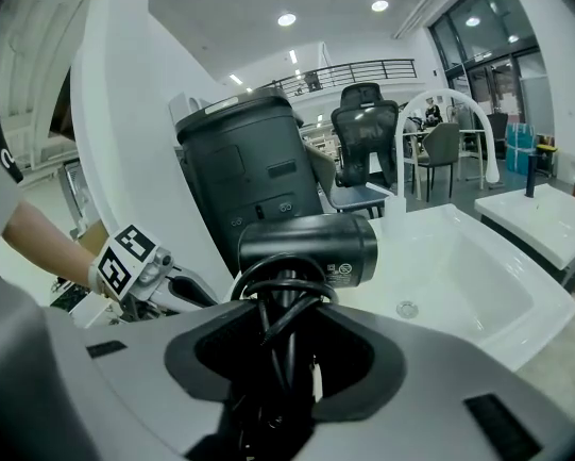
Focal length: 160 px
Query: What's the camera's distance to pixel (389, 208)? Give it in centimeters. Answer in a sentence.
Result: Pixel (389, 208) is at a depth of 36.2 centimeters.
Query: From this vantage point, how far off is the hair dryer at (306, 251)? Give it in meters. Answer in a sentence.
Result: From the lens, the hair dryer at (306, 251) is about 0.114 meters away.
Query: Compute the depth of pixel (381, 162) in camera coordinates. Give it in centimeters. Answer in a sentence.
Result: Measured from the camera, pixel (381, 162) is 105.7 centimeters away.
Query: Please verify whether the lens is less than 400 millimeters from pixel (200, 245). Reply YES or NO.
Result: NO
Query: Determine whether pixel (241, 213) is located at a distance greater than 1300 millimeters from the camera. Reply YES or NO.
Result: NO
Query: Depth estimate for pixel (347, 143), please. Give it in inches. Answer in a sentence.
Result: Along the camera's viewing axis, pixel (347, 143) is 41.7 inches out.
